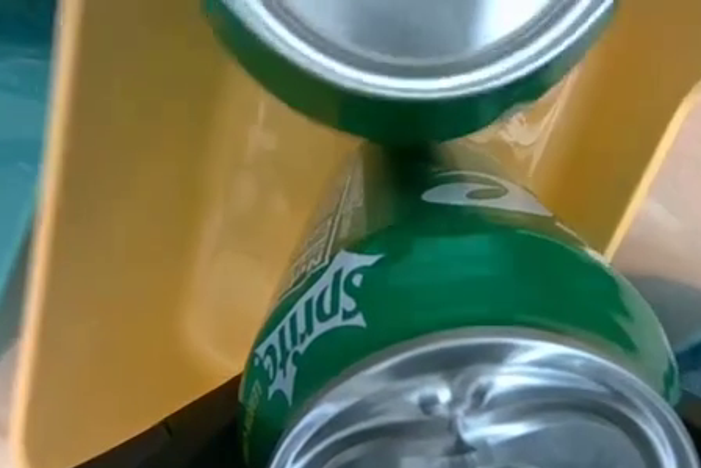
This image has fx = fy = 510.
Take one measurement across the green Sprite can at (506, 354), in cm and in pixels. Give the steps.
Actual size ≈ 5.7 cm
Edge pixels: (251, 354), (670, 354)
Size in pixels = 670 − 251 = 419 px
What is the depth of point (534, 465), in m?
0.06
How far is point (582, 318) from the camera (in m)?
0.06
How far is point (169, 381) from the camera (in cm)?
19.0
